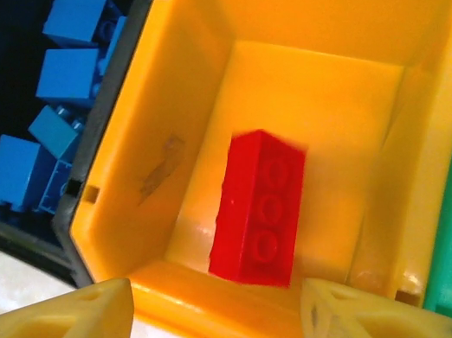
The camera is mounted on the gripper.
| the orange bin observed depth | 6.0 inches |
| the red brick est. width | 1.4 inches |
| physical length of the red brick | 2.4 inches |
